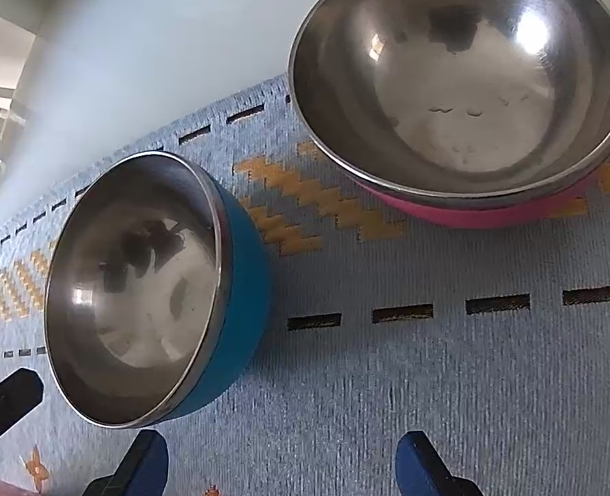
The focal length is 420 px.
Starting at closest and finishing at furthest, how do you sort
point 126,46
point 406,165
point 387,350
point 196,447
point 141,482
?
1. point 141,482
2. point 406,165
3. point 387,350
4. point 196,447
5. point 126,46

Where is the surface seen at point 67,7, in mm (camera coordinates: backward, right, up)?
(-512, -356, 405)

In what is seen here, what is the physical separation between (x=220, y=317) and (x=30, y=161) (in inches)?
15.39

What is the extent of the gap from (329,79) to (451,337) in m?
0.11

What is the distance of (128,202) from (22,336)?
22.9 cm

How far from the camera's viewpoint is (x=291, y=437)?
0.17m

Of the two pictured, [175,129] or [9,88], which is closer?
[175,129]

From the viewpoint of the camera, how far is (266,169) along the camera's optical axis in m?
0.22

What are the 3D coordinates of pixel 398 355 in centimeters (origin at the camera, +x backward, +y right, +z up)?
(-16.5, 3.9, -4.3)

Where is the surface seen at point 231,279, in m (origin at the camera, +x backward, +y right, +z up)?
(-0.139, -0.024, -0.010)

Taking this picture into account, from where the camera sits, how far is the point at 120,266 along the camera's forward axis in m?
0.19

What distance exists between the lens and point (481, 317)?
15.4 centimetres

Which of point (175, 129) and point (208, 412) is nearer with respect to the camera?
point (208, 412)

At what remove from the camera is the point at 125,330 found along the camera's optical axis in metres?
0.19

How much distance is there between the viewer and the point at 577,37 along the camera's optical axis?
106 millimetres

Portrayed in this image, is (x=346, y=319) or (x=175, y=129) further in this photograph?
(x=175, y=129)

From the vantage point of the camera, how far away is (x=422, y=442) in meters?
0.10

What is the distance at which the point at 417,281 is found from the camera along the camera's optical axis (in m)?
0.17

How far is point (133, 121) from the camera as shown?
296mm

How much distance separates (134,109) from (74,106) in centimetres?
11.9

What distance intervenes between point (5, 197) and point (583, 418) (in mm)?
549

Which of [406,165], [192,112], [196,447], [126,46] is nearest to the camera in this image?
[406,165]

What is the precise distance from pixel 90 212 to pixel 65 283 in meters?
0.04
